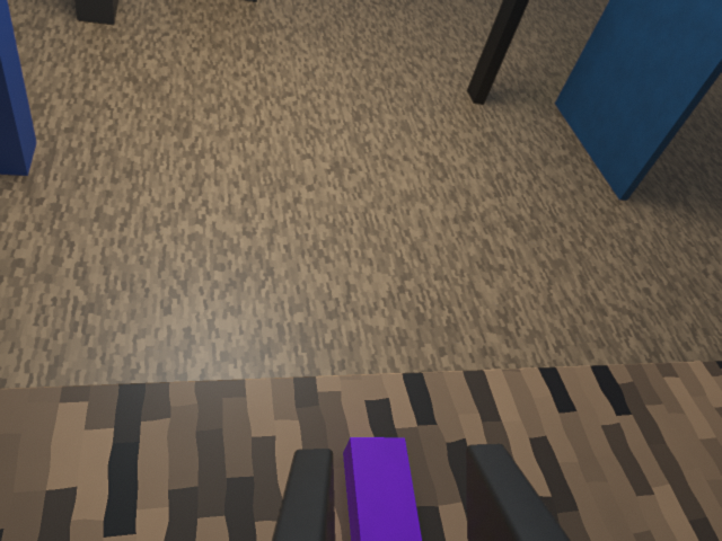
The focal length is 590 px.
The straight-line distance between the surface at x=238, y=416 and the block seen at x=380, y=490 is 0.13 m.
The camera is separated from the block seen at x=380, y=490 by 0.44 m.
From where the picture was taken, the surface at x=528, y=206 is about 1.96 m away.
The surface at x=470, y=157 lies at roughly 2.08 m from the camera.
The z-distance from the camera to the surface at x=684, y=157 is 2.44 m.
